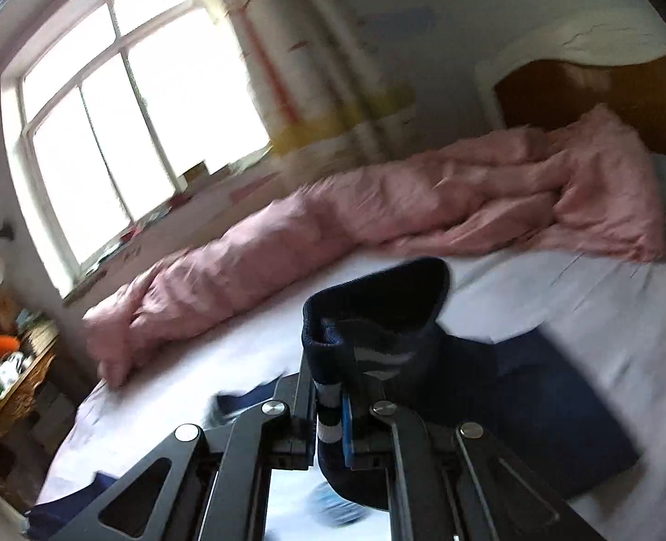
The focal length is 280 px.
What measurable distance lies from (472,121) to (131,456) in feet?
5.537

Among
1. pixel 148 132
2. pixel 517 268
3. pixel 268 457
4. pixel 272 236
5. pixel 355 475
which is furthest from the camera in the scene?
pixel 148 132

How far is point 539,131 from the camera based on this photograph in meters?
0.559

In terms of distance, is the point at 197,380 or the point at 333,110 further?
the point at 333,110

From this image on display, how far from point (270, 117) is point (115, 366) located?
92.0cm

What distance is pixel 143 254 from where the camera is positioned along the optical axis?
943mm

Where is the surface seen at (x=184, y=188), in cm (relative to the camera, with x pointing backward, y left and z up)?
(-94.5, 56.8, 31.9)

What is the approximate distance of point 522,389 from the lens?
235 mm

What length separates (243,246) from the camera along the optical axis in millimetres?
718

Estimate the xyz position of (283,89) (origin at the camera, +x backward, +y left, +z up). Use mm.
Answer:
(-779, 158, 596)

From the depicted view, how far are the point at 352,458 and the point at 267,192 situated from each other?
100.5 cm

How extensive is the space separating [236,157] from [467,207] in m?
0.898

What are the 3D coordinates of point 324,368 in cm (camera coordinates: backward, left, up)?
(-8.9, 0.3, -3.2)

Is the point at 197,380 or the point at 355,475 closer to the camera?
the point at 355,475

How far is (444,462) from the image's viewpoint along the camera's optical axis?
60mm

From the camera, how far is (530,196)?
46.2cm

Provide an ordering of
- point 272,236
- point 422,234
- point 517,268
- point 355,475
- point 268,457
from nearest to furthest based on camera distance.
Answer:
point 268,457, point 355,475, point 517,268, point 422,234, point 272,236

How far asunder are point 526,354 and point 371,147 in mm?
795

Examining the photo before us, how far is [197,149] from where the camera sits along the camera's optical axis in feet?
3.400

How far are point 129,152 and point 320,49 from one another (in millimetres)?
929

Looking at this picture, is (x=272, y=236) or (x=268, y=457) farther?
(x=272, y=236)

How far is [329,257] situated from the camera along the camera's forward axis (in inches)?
30.01

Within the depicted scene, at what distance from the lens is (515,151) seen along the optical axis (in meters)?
0.533
